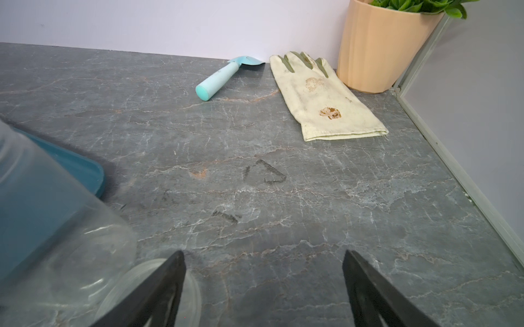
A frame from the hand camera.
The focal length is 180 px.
The forward distance from the fingertips along the gripper's axis to the blue tray at [86, 169] is 4.5 inches.
The lateral offset of the blue tray at [86, 169] from the gripper fingertips is 7.8 inches left.
